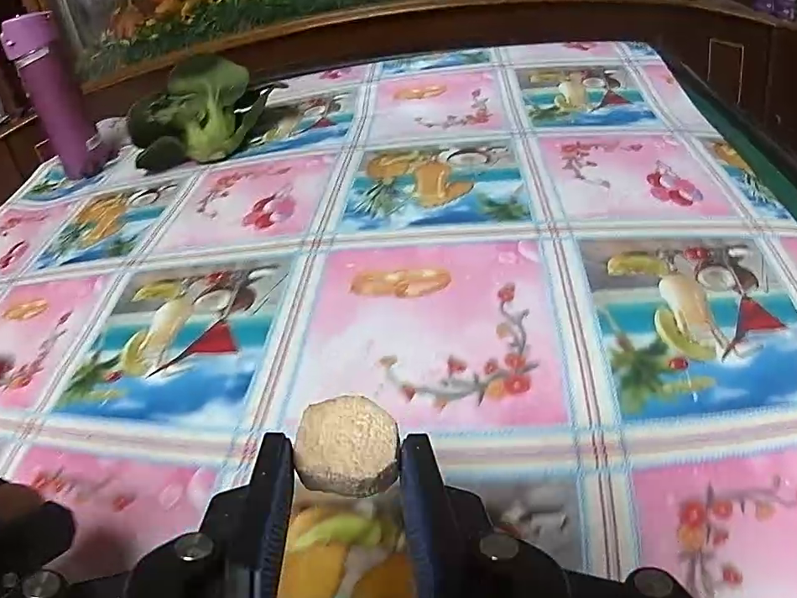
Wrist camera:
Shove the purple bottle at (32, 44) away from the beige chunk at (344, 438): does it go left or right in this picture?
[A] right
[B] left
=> B
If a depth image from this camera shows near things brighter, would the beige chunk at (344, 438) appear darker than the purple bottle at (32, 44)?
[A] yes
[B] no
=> B
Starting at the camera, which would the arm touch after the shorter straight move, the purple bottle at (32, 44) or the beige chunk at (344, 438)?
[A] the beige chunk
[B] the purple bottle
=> A
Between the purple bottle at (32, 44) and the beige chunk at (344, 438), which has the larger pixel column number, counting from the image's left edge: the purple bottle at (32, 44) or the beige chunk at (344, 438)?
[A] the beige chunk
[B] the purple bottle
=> A
